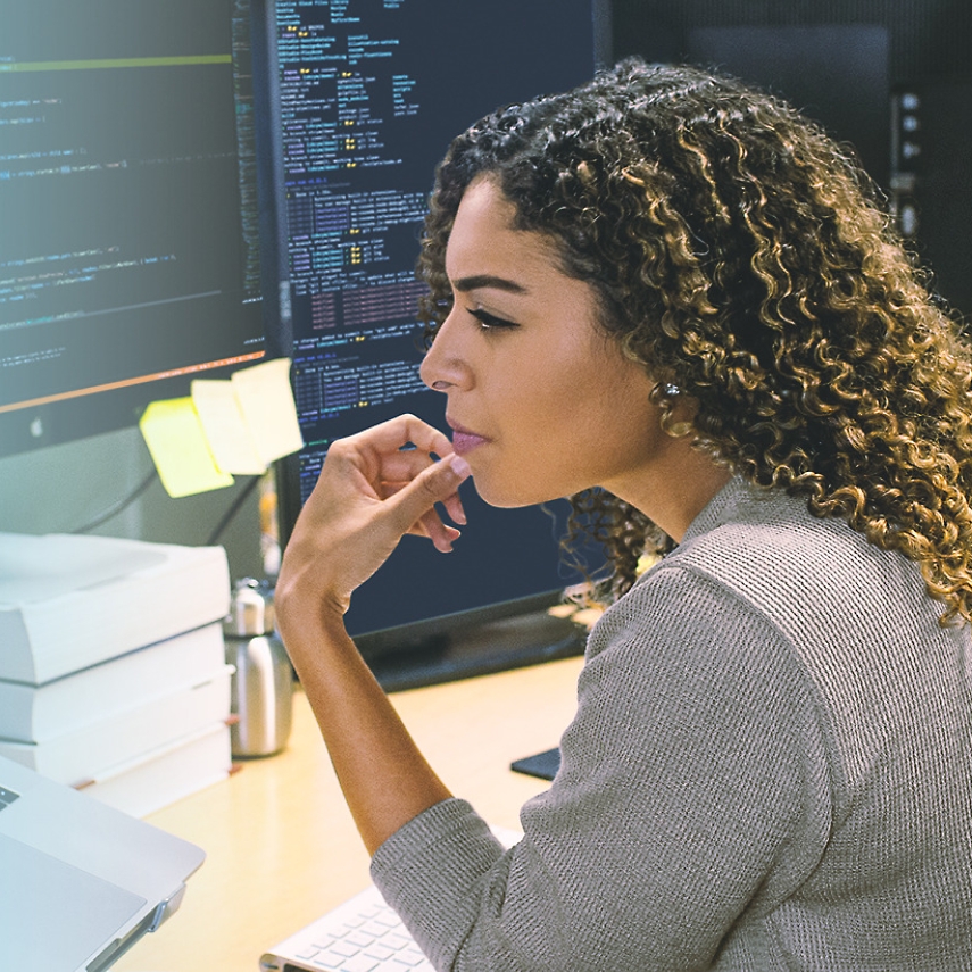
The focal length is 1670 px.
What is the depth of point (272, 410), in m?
1.468
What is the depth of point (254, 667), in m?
1.402
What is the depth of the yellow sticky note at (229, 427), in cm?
144.0
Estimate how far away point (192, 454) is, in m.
1.429
